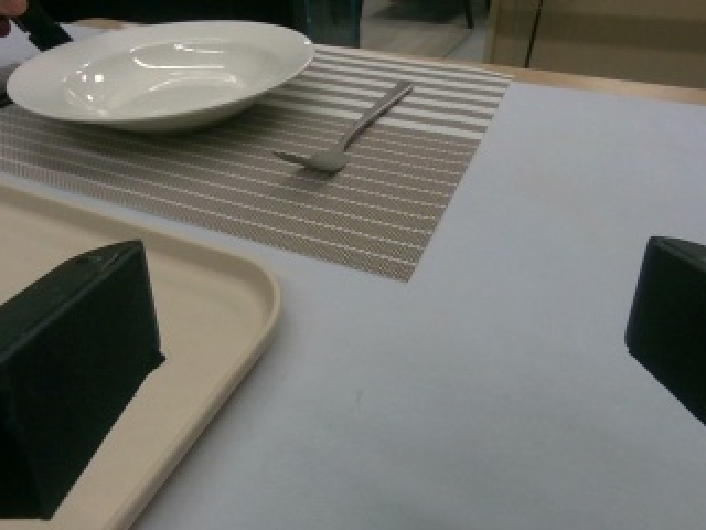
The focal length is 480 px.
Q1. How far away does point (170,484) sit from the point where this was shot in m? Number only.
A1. 0.150

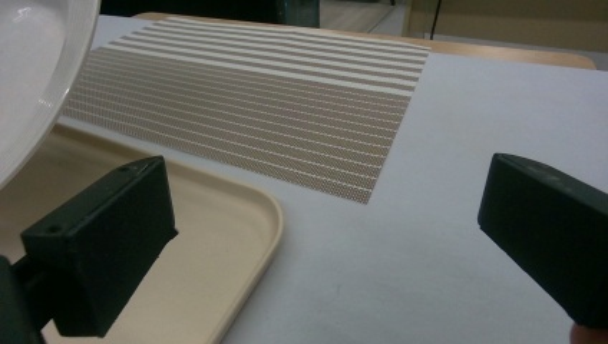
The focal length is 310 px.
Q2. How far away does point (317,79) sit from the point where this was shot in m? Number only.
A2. 0.346

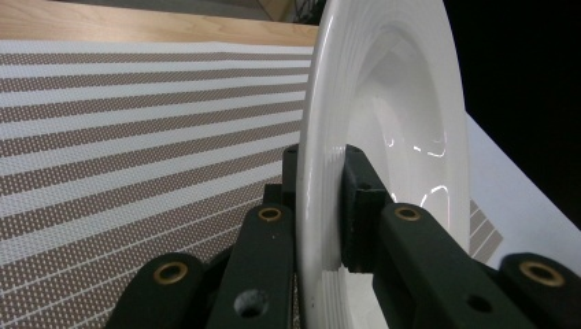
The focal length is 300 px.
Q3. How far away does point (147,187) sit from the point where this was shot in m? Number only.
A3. 0.177

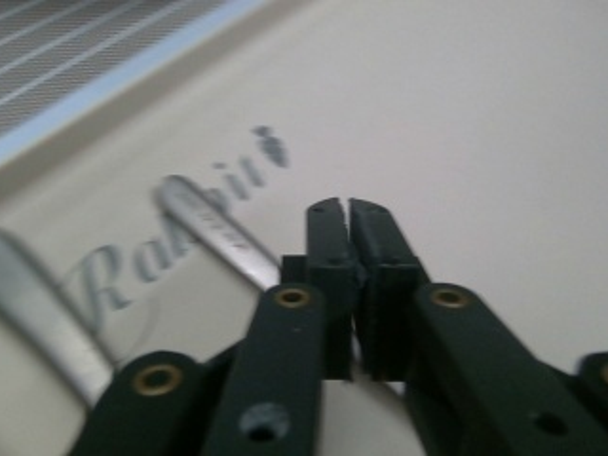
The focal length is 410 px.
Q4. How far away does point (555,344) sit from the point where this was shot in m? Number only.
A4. 0.142

